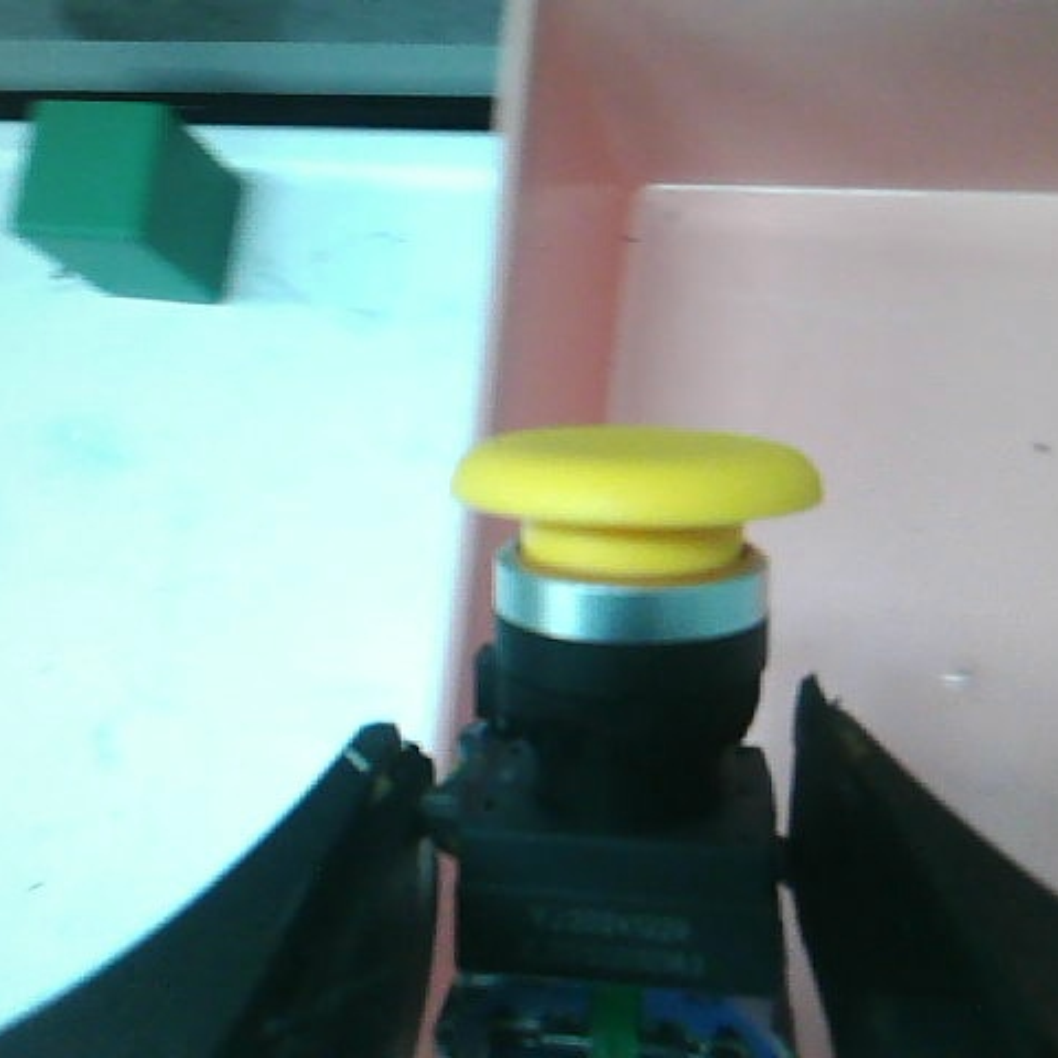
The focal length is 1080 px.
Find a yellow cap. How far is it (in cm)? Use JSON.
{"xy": [616, 501], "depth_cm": 9.1}
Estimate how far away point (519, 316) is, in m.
0.25
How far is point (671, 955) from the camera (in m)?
0.09
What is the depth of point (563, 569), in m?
0.10
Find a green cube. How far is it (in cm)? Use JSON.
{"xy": [131, 203], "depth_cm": 33.3}
